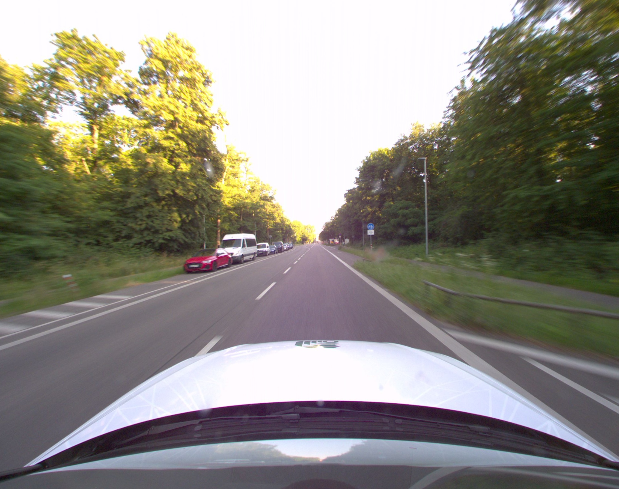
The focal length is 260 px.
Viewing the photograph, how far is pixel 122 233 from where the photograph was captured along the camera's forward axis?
20.5m

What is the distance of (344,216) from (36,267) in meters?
61.9

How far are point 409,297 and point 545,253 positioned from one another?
9.27 m

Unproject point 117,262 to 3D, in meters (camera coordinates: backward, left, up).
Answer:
(-16.91, 12.10, -1.10)

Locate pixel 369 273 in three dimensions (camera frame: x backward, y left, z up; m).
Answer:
(-11.71, -2.67, -1.25)

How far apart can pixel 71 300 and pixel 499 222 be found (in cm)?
2178

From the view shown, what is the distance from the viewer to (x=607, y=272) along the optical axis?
8257 mm

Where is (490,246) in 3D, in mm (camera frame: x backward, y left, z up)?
(-15273, -10576, -68)

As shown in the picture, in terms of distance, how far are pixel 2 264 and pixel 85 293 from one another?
24.8ft

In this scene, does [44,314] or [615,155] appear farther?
[615,155]

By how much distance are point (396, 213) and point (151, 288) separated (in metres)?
29.0

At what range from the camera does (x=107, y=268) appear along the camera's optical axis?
16.1m

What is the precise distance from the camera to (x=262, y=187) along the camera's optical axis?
6040 centimetres

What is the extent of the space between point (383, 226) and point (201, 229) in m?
24.2

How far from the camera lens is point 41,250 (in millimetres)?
13080

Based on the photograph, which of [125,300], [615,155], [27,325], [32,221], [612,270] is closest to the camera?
[27,325]

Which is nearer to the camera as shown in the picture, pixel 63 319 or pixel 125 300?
pixel 63 319

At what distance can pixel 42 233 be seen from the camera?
14112 millimetres

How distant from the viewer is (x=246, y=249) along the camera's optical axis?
76.0 feet

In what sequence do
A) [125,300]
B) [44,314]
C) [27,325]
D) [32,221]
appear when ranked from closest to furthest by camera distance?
[27,325] < [44,314] < [125,300] < [32,221]

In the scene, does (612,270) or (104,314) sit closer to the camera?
(104,314)

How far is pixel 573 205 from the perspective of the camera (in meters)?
12.6

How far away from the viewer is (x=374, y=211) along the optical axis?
4478cm
